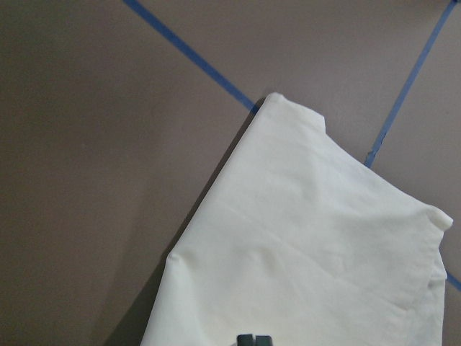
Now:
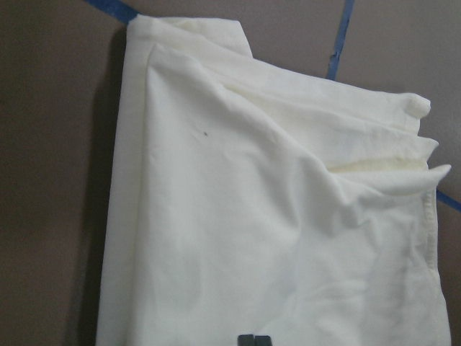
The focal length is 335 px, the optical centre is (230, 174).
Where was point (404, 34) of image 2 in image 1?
[419, 182]
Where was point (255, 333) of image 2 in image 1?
out of view
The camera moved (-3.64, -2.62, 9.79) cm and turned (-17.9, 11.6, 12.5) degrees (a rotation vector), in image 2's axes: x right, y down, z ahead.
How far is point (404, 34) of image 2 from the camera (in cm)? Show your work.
In image 1: (419, 182)
Lens distortion: small
Without the rotation = (419, 182) rotated by (17.9, -11.6, -12.5) degrees = (332, 45)
Parallax in x = 332 − 404 = -72 px
Pixels from centre = 332 − 230 = 102 px
Depth = (focal length × move right − pixels from centre × move ahead) / parallax = (335 × (-3.64) − 102 × 9.79) / (-72) = (-1219.4 − 998.58) / (-72) = -2217.98 / (-72) = 30.8 cm
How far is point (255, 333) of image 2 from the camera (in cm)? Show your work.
In image 1: out of view, so can't triangulate
Estimated depth ≈ 21.3 cm
